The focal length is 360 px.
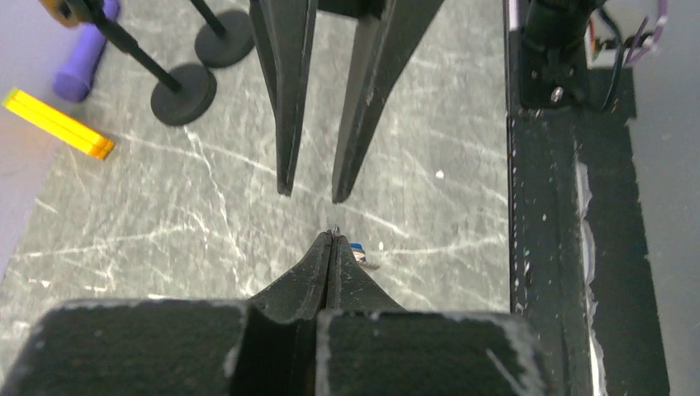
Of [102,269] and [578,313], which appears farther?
[102,269]

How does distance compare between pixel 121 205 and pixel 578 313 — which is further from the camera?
pixel 121 205

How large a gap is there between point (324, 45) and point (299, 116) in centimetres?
46.0

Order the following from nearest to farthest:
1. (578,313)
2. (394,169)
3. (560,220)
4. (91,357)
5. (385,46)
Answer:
1. (91,357)
2. (385,46)
3. (578,313)
4. (560,220)
5. (394,169)

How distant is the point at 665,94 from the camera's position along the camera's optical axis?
1.225 feet

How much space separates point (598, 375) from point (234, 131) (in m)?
0.501

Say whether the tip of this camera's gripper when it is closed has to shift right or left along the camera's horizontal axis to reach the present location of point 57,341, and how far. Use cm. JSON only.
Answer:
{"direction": "left", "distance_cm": 2.0}

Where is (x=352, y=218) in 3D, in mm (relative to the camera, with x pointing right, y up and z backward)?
(4, -21, -421)

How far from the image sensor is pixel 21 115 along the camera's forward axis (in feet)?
1.683

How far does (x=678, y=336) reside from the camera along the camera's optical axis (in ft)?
1.000

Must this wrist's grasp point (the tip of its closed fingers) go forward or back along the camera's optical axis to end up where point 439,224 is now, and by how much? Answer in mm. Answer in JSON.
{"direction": "forward", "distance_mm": 244}

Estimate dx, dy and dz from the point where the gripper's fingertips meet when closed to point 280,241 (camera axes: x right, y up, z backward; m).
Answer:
(-0.078, -0.033, -0.286)

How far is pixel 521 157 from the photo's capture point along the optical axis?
0.393 metres

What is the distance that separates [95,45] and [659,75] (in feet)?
2.790

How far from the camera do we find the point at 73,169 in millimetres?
571

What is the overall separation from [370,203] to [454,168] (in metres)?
0.105

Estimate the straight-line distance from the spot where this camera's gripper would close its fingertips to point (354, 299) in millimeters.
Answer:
69

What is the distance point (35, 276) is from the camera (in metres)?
0.516

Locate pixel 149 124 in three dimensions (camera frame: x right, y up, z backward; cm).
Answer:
(-31.6, 12.1, -56.1)

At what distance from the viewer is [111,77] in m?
0.623

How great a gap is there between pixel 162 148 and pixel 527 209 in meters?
0.505

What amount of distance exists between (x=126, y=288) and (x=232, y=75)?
0.341 metres

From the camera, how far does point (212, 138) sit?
51.8cm

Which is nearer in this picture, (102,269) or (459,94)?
(459,94)

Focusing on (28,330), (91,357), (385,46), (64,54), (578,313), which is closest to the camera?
(91,357)

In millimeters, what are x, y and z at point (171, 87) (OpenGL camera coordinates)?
(-266, 170, -530)

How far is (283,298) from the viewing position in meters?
0.082
